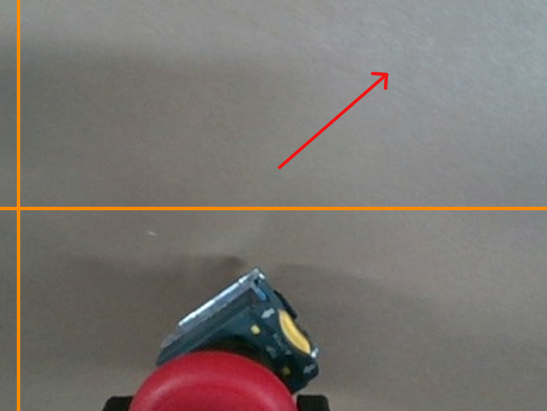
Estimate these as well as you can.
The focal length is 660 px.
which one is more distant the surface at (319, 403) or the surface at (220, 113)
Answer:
The surface at (220, 113).
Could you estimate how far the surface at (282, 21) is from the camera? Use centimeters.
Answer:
20.7 cm.
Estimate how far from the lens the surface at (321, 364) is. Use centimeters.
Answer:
23.4 cm.
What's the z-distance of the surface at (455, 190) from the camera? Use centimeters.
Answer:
22.1 cm.
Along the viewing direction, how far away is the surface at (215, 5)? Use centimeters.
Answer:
20.5 cm.
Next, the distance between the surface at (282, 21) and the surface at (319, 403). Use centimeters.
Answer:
11.6 cm.
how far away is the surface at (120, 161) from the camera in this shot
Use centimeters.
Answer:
21.5 cm.
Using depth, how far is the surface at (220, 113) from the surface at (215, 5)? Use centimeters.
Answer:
3.4 cm.
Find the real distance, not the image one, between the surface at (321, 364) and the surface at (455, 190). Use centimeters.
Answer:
7.6 cm.
